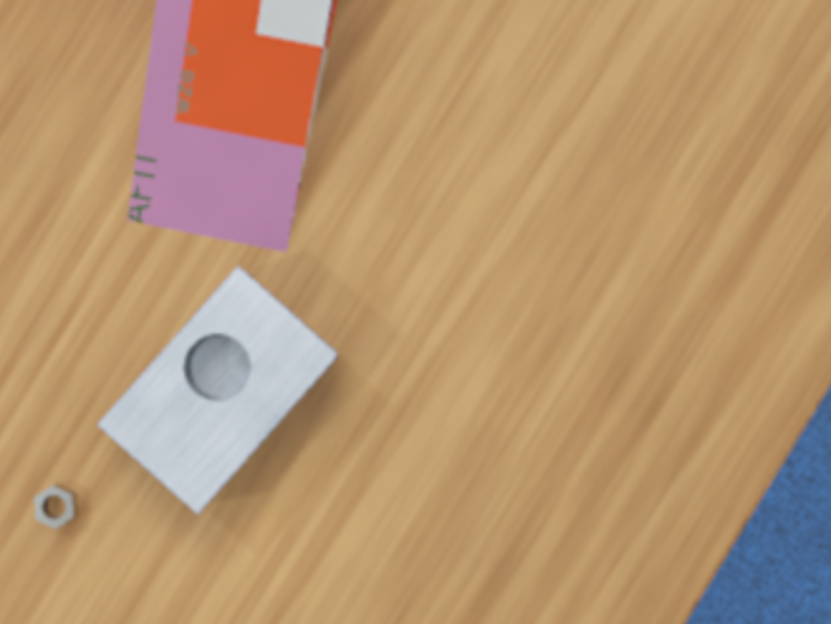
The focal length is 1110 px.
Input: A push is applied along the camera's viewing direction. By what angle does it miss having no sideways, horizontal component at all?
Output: 4 degrees
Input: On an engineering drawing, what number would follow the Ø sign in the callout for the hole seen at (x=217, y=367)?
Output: 22 mm
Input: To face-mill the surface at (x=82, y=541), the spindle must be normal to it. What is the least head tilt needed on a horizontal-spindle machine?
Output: 90 degrees
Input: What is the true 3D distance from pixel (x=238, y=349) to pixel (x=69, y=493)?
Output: 76 mm
